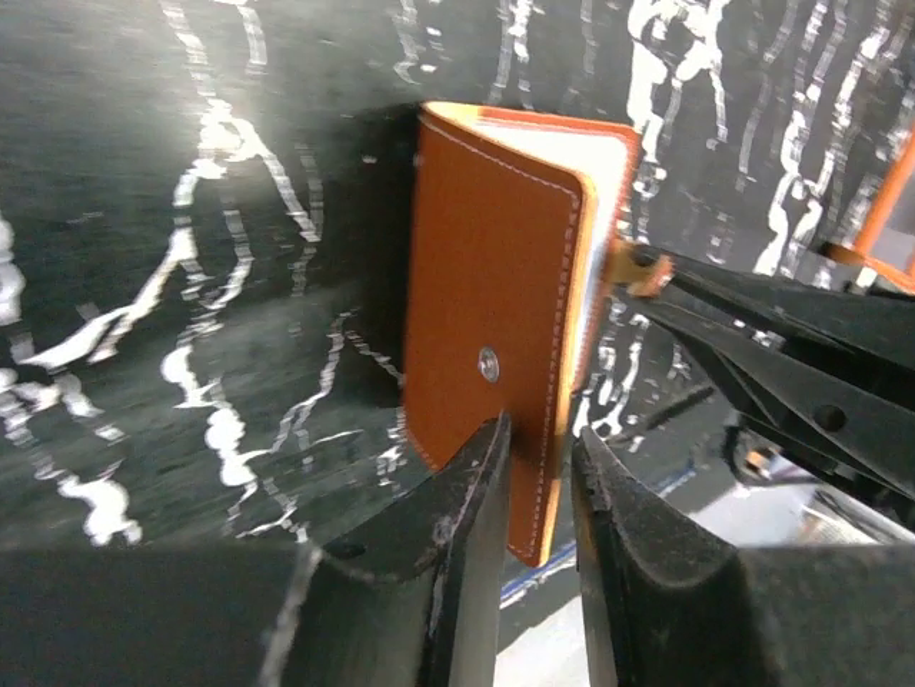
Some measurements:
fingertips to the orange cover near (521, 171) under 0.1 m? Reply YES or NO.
YES
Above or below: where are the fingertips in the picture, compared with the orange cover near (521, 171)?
below
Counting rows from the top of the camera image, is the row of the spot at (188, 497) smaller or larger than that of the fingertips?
larger
